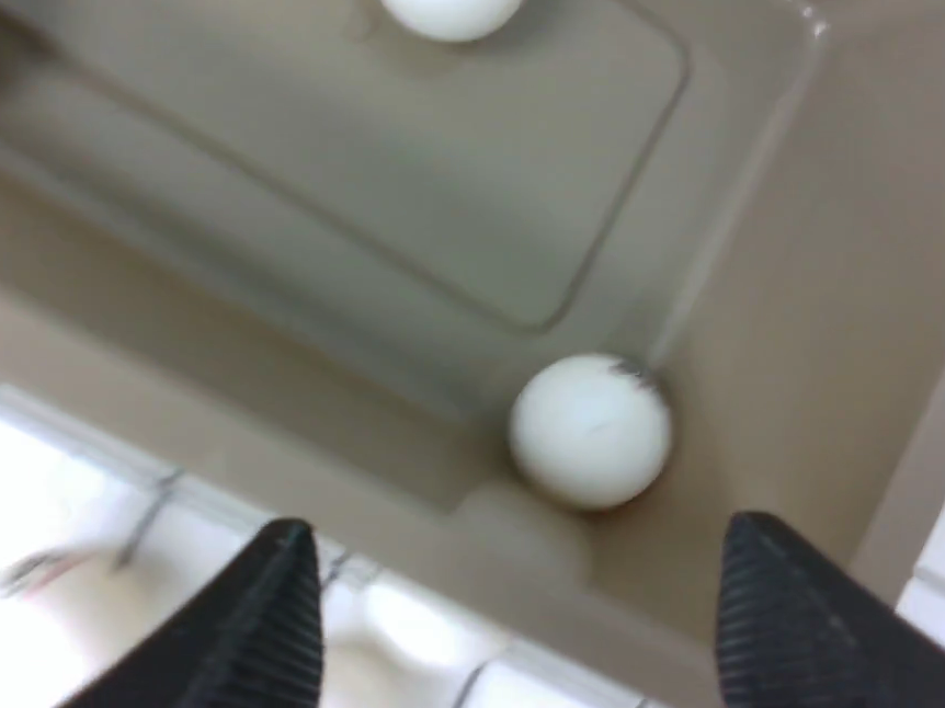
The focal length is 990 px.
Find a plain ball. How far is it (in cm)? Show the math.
Location: (592, 430)
Edges: (510, 431), (670, 431)
Size in pixels = 670 - 510 = 160 px
Real size: about 4.0 cm
Distance = focal length * real size / size in pixels = 990 * 4.0 / 160 = 24.8 cm
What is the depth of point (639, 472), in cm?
24.7
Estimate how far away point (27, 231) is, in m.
0.208
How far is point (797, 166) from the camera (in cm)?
28.4
